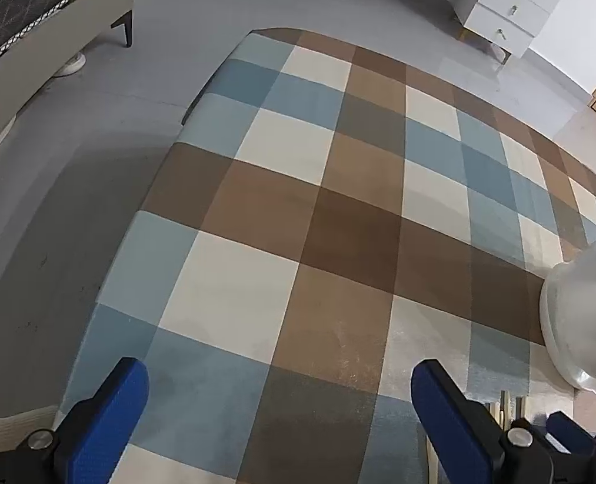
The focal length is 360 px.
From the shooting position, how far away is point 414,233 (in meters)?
0.245

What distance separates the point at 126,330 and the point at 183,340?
0.031 meters

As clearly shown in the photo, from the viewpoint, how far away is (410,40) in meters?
1.225

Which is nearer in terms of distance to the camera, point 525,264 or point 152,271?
point 152,271

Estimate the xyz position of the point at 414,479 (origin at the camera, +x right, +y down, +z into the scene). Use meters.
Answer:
(0.066, 0.128, 0.160)

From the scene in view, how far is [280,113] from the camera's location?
0.275m

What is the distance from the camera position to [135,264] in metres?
0.187

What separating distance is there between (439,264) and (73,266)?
0.536m

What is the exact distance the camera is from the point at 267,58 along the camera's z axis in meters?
0.315

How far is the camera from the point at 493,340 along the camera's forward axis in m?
0.217

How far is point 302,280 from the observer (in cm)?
20.6

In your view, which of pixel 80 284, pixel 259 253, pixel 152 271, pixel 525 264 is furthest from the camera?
pixel 80 284

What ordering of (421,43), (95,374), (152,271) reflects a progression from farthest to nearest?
1. (421,43)
2. (152,271)
3. (95,374)

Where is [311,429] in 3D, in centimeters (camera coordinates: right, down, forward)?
(0.8, 9.4, 16.5)

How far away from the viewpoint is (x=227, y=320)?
7.26 inches

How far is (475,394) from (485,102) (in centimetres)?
35.3

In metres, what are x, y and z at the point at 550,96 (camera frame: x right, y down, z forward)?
(1.350, -0.800, 1.473)

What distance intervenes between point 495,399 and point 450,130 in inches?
9.76

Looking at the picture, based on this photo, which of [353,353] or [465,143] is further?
[465,143]

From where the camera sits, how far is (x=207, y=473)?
0.143 metres

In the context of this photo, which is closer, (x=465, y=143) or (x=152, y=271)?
(x=152, y=271)

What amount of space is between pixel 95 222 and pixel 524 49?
181.2cm

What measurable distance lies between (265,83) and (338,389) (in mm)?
248
